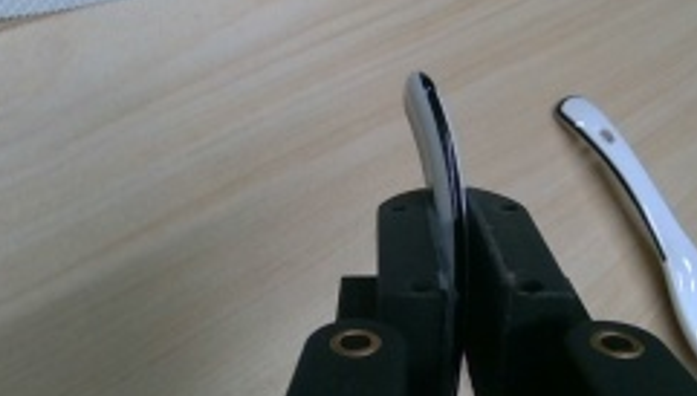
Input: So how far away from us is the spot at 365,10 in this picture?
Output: 20.7cm
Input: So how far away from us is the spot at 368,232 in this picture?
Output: 18.2cm
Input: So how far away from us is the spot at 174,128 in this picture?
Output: 16.6cm
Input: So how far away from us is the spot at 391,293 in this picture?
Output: 7.8cm
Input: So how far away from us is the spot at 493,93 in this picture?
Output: 22.1cm
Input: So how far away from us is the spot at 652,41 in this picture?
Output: 27.6cm
